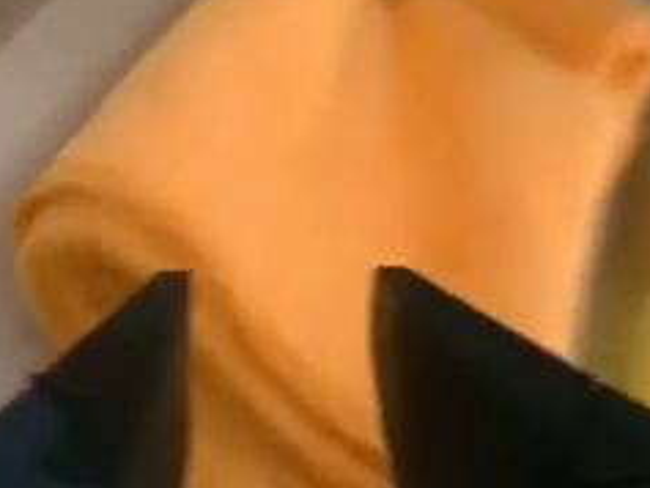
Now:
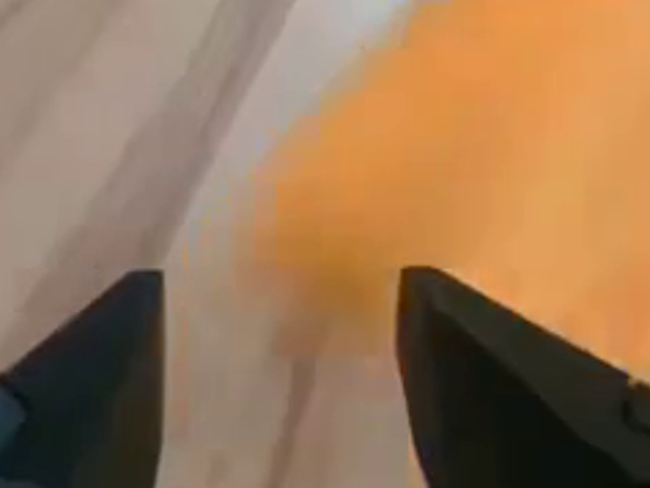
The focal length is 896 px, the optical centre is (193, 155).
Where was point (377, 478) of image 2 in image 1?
hidden
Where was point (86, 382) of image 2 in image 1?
on the gripper
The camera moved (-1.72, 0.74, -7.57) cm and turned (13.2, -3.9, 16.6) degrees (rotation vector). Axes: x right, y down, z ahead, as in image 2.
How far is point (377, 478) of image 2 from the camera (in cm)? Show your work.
In image 1: hidden, so can't triangulate
Depth by eye ≈ 21.0 cm
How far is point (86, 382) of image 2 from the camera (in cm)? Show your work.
In image 1: it moves with the camera, so can't triangulate
Depth by eye ≈ 7.3 cm
